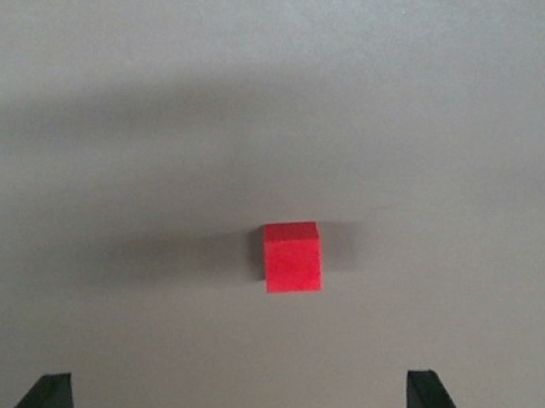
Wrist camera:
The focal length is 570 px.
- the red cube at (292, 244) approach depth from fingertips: 0.19 metres
